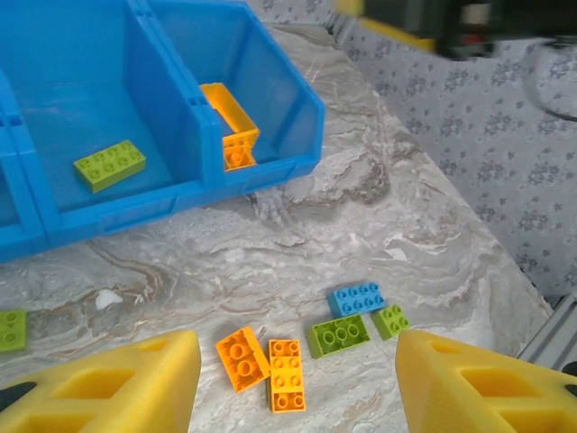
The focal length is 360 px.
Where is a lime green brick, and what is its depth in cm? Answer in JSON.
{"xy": [113, 164], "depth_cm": 36.7}
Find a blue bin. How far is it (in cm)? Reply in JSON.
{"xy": [103, 72], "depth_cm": 42.9}
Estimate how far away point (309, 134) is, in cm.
44.0
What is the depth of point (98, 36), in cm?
39.2
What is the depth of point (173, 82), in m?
0.348
